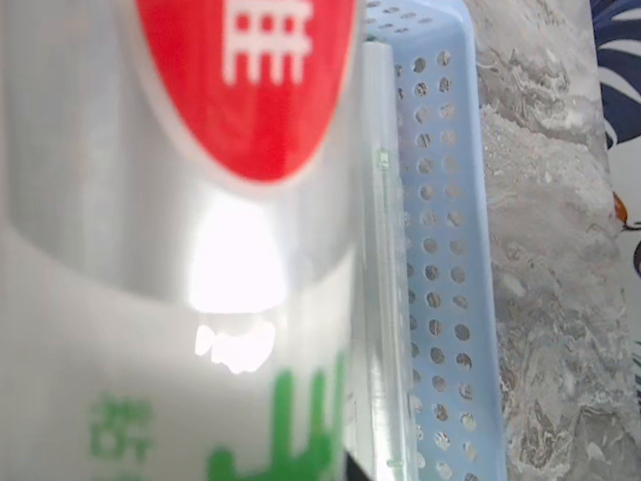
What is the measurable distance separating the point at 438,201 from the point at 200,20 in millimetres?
297

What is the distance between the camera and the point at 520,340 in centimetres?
52.5

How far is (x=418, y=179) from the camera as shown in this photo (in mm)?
347

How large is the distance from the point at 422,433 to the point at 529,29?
0.386 meters

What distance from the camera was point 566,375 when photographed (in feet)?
1.887

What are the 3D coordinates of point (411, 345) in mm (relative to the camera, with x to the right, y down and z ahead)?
(48, 56, 355)

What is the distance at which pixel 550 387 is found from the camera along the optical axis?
0.554 m

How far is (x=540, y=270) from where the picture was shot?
1.813ft

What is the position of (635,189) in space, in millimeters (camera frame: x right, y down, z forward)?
(333, -62, 719)

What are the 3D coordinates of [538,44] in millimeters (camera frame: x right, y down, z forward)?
(200, -182, 570)

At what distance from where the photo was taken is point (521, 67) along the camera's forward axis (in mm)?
545

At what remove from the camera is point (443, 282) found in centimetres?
34.2

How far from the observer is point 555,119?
0.584 m

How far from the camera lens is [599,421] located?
24.04 inches

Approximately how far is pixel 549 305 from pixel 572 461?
0.126 meters

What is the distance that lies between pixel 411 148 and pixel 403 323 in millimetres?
99
